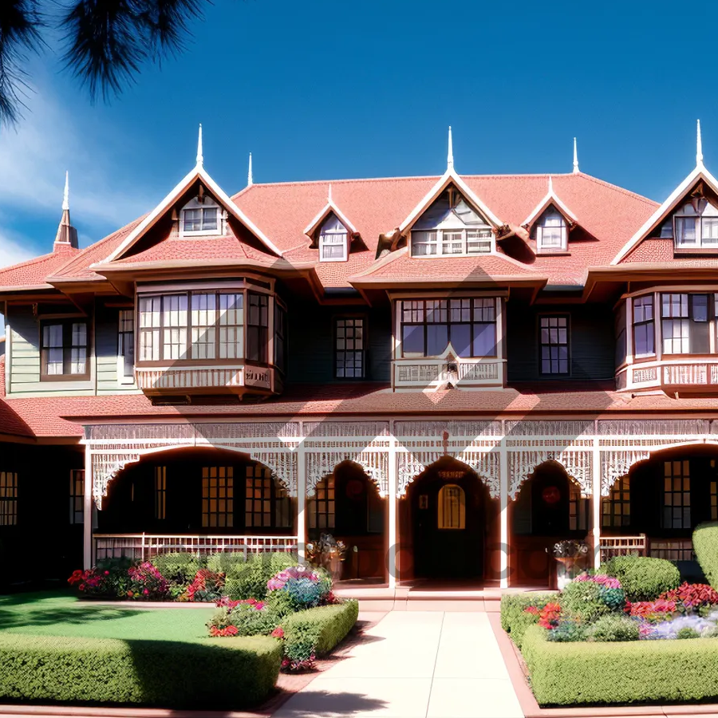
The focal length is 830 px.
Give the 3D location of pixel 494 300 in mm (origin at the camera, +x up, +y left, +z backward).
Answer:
(1626, -3767, -23115)

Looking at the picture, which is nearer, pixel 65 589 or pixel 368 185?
pixel 65 589

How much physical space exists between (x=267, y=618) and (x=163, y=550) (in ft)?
28.7

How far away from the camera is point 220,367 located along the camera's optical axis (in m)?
22.6

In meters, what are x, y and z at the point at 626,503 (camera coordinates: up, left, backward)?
(-4.12, -7.62, -23.22)

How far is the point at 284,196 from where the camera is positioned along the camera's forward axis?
30710 mm

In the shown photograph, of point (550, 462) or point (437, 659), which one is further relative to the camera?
point (550, 462)

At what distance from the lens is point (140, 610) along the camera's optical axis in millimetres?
17822

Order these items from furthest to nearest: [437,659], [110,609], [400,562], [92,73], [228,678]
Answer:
[400,562], [110,609], [437,659], [228,678], [92,73]

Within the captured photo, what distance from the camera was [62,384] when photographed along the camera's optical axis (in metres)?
25.8

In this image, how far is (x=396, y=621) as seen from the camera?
1722 centimetres

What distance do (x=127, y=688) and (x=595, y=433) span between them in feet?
42.5

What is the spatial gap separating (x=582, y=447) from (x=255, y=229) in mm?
10985

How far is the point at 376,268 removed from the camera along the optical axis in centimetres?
2333

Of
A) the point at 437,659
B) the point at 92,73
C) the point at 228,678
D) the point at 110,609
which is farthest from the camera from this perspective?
the point at 110,609

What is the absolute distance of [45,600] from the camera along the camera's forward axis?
1930 cm

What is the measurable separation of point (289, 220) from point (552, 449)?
44.8 feet

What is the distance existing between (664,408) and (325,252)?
1160cm

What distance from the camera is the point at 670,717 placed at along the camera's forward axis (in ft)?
32.2

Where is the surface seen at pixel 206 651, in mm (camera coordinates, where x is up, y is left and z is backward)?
(-3617, 1891, -10132)

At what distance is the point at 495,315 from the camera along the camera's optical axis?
2298 cm

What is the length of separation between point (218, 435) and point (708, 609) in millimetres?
11779

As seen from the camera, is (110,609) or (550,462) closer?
(110,609)
